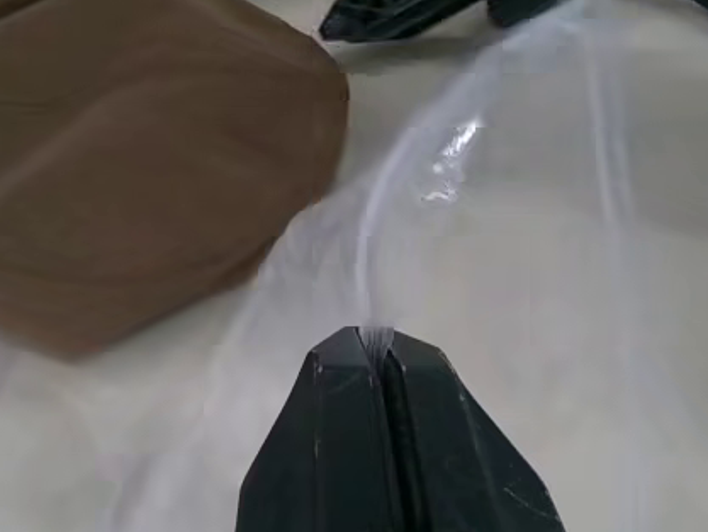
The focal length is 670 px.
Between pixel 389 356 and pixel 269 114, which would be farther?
pixel 269 114

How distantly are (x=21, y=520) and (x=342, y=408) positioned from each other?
7.34 inches

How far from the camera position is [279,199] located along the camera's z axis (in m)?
0.25

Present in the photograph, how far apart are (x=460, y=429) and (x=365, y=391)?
0.01 meters

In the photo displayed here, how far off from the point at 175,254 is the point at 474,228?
0.344 feet

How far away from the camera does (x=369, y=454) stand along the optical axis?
0.07 m

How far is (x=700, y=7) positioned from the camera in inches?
10.56

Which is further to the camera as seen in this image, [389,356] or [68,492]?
[68,492]

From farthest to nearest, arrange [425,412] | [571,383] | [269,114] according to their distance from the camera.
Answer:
1. [269,114]
2. [571,383]
3. [425,412]

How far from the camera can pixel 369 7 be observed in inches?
11.41

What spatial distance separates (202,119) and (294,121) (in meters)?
0.04

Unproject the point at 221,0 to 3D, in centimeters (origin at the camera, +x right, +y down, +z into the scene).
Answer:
(-5.6, -11.1, 28.4)

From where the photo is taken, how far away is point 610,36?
0.27m

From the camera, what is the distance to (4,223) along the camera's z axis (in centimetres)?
23.2

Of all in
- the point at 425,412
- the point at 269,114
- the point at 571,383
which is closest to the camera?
the point at 425,412

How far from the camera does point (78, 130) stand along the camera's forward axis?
247 millimetres

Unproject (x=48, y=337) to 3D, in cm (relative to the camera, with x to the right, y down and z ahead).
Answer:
(-11.2, 2.6, 23.5)

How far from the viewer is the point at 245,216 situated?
9.75 inches

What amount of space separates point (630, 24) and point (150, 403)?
23.1cm

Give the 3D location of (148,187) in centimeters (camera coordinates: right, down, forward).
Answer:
(-7.5, -2.8, 24.0)

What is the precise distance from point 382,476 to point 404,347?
0.92 inches

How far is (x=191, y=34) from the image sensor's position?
0.870 ft

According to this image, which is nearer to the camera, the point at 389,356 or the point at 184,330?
the point at 389,356
